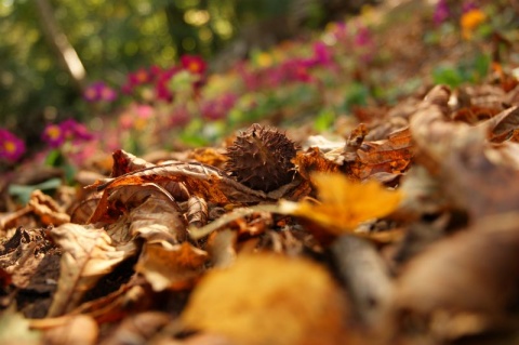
<question>Before the grasp: does the spiky seed pod fit within a 2 centimetres grip aperture?</question>
<answer>no</answer>
<question>I want to know how far the decaying leaf at (191, 180) is from the spiky seed pod at (262, 158).</question>
<answer>approximately 5.1 centimetres</answer>
<question>The decaying leaf at (191, 180) is how far from the camera?</question>
<answer>approximately 54.0 centimetres</answer>
<question>Looking at this photo, what's the depth of the spiky seed pod?</question>
<answer>approximately 53.5 centimetres</answer>
